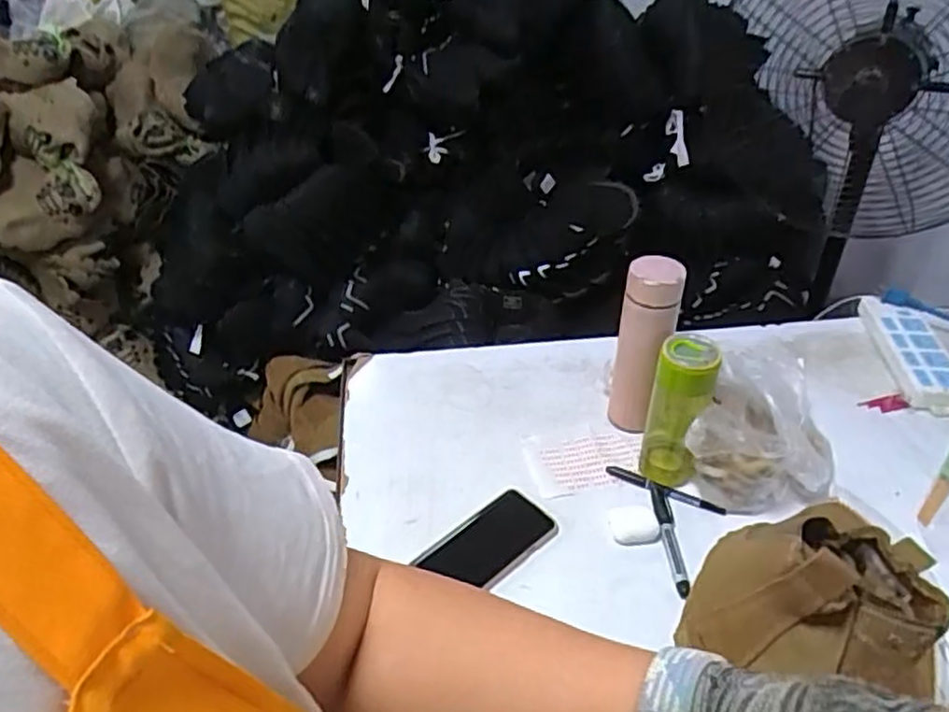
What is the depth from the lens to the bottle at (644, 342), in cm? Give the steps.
Edges: (659, 255), (624, 431)
Real size across the line of sight ≈ 22.3 cm
Size in the image = √((659 - 624)² + (431 - 255)²) = 179 px
Focal length ≈ 710 px
Distance = focal length · real size / size in the image = 710 · 22.3 / 179 = 88.5 cm
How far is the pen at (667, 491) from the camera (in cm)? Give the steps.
Edges: (606, 468), (725, 514)
Real size across the line of sight ≈ 15.3 cm
Size in the image = √((725 - 606)² + (514 - 468)²) = 128 px
Distance = focal length · real size / size in the image = 710 · 15.3 / 128 = 84.9 cm
